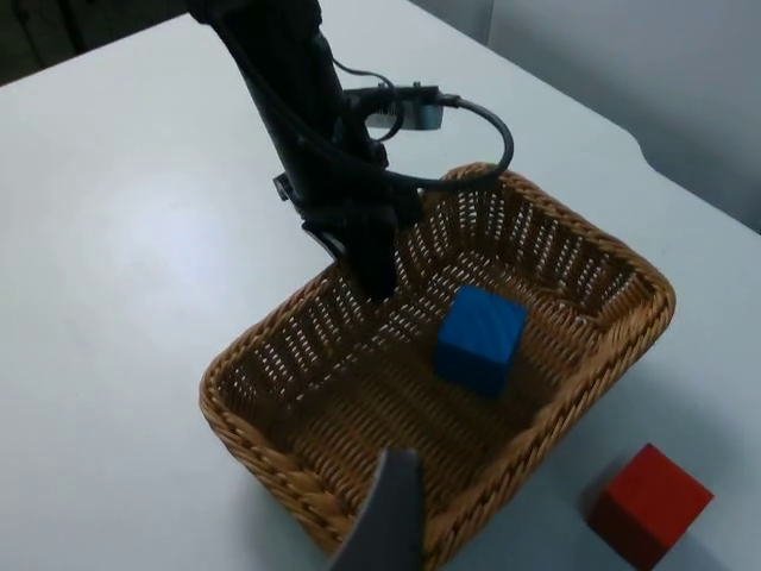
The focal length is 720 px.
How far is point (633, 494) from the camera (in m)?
0.442
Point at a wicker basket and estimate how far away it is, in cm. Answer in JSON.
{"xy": [328, 383], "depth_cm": 53.3}
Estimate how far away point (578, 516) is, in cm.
48.5
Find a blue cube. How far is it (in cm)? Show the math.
Pixel: (479, 336)
Edges: (463, 386), (493, 294)
Size in the image = √((493 − 463)² + (386 − 294)²) = 97 px
Physical size ≈ 6.9 cm
Distance from the camera = focal length × physical size ÷ size in the image = 720 × 6.9 ÷ 97 = 51.2 cm
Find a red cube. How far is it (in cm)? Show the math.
Pixel: (654, 500)
Edges: (612, 547), (681, 469)
Size in the image = √((681 − 612)² + (547 − 469)²) = 104 px
Physical size ≈ 6.7 cm
Distance from the camera = focal length × physical size ÷ size in the image = 720 × 6.7 ÷ 104 = 46.4 cm
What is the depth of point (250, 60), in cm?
37.5
